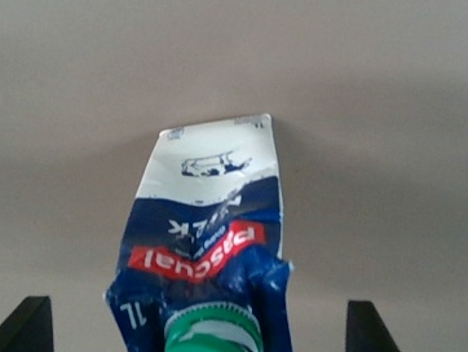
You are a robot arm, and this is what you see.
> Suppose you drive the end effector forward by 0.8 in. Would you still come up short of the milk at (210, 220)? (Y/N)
Y
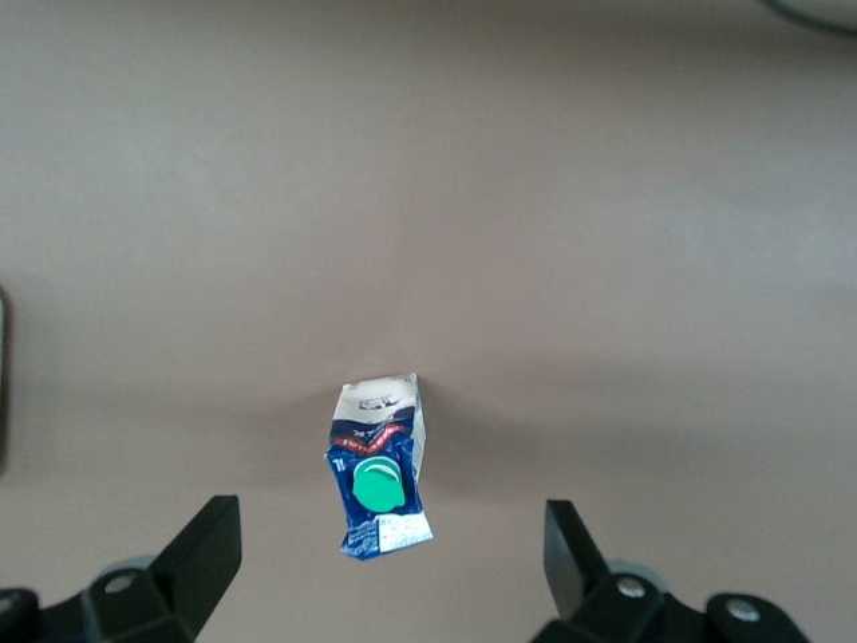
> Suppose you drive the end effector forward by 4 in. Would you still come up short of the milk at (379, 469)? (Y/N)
Y
